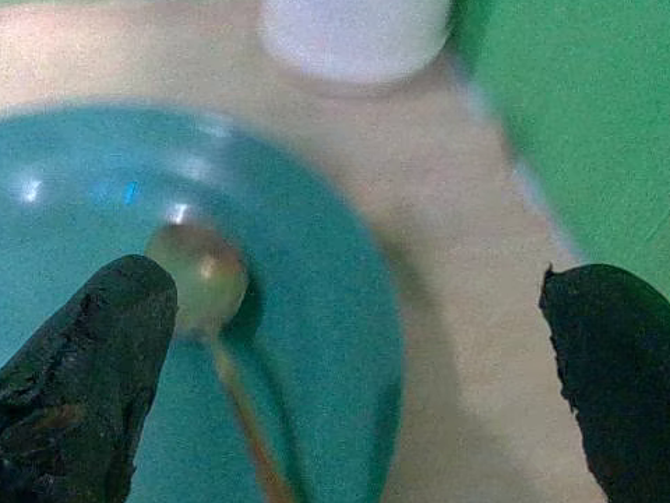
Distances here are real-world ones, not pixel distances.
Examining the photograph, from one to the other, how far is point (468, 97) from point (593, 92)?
0.101 meters

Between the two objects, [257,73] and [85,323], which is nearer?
[85,323]

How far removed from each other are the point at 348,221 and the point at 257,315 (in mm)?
48

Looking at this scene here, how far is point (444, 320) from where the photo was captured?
21.1cm

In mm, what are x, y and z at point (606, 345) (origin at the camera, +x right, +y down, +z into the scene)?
(39, 13, 81)

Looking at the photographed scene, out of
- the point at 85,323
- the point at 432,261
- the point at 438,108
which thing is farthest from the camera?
the point at 438,108

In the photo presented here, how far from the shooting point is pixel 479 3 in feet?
0.838

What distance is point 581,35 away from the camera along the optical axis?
0.196m

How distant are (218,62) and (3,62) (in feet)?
0.392

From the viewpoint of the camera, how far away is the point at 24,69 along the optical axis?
0.304 metres

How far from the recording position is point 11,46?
316mm

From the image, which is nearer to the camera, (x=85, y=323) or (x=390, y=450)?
(x=85, y=323)

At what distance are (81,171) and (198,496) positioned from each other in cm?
14.2

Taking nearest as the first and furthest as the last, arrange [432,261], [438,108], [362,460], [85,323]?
[85,323] < [362,460] < [432,261] < [438,108]

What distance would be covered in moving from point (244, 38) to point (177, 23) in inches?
1.74

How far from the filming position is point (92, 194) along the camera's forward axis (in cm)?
23.1

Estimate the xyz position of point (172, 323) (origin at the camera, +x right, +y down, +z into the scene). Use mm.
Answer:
(-28, 12, 97)

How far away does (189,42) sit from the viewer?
1.047ft

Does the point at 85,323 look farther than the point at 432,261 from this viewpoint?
No

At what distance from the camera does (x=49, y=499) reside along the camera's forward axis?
0.061 m

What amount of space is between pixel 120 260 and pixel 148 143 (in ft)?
0.504

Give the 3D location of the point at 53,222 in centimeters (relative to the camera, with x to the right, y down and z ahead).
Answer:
(-11.5, -1.2, 22.8)

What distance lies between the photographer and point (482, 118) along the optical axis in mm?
281
